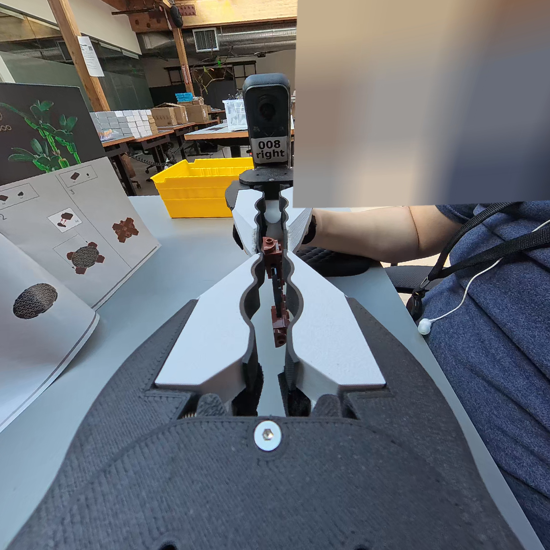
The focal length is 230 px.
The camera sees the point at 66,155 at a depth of 13 inches.
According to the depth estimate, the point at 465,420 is 8 inches from the camera.
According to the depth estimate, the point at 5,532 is 6 inches from the camera.
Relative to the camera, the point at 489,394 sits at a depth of 8 inches.
